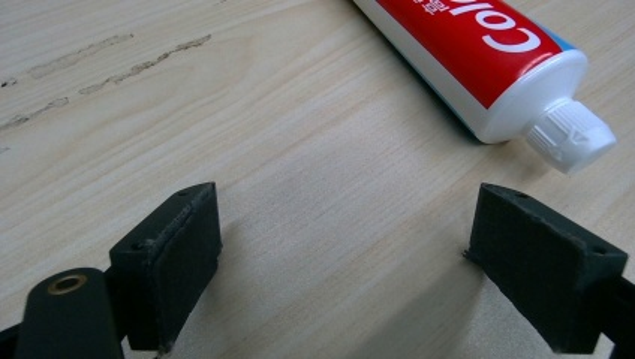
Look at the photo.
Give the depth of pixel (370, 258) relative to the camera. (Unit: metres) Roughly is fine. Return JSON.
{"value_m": 0.10}

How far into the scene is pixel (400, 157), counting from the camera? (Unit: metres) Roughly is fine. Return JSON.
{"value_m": 0.12}

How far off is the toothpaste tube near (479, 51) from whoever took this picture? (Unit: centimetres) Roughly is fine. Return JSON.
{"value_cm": 10}

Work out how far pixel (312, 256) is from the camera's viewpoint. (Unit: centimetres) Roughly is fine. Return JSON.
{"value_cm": 10}

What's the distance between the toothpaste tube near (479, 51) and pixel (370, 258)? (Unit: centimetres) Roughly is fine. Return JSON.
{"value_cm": 7}

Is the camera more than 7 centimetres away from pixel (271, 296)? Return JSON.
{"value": true}

